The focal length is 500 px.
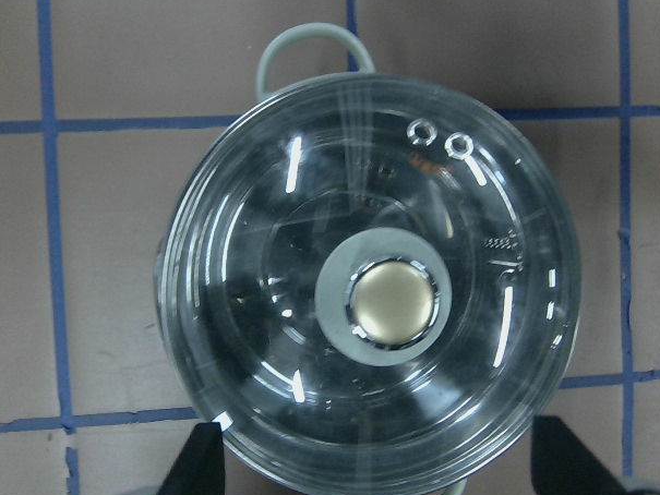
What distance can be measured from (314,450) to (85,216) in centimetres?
26.1

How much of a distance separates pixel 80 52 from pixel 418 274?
33.8 cm

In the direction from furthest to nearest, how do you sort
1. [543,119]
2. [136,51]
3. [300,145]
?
[543,119] > [136,51] > [300,145]

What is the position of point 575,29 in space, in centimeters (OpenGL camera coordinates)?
(21.3, 18.9, -43.3)

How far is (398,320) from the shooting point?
0.231 m

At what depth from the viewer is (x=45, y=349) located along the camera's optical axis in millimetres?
412

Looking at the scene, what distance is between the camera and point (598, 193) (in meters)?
0.442

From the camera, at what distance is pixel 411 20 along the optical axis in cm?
42.2

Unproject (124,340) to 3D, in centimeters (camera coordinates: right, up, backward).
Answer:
(-16.8, -7.7, -41.6)

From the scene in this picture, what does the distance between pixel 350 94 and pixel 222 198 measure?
9.7 cm

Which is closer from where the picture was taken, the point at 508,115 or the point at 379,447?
the point at 379,447

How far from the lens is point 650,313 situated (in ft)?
1.480

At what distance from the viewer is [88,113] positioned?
0.405 meters

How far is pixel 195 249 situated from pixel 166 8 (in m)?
0.230

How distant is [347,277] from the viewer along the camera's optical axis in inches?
9.58

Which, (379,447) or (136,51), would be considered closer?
(379,447)

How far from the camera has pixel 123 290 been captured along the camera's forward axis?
0.414m

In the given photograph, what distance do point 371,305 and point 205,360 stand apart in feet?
0.385

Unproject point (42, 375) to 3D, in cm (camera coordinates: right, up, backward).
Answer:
(-23.4, -10.4, -41.2)

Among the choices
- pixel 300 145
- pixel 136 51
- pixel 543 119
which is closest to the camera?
pixel 300 145

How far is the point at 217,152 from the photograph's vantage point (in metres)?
0.286

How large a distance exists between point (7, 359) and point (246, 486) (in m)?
0.222
